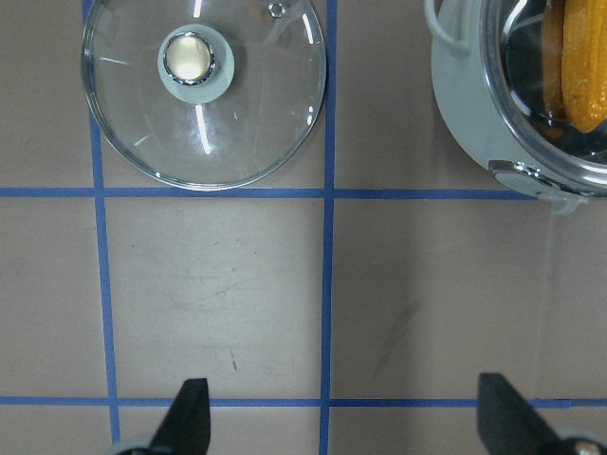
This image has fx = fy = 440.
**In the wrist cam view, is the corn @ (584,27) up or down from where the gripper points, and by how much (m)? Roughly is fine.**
The corn @ (584,27) is 0.20 meters up.

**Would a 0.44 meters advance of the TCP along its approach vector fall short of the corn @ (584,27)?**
No

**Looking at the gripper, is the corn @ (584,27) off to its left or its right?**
Confirmed: right.

